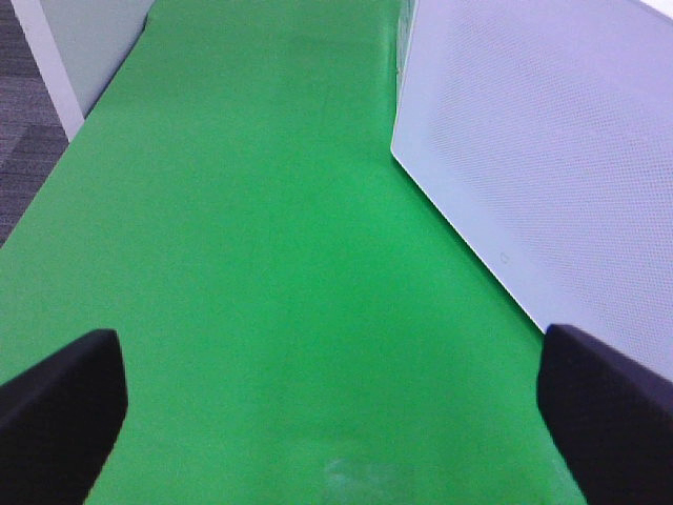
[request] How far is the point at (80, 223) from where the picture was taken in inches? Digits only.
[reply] 19.2
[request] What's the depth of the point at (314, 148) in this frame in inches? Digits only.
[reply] 22.8
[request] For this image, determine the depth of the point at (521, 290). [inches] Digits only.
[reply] 17.1
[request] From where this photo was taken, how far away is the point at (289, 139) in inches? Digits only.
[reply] 23.2
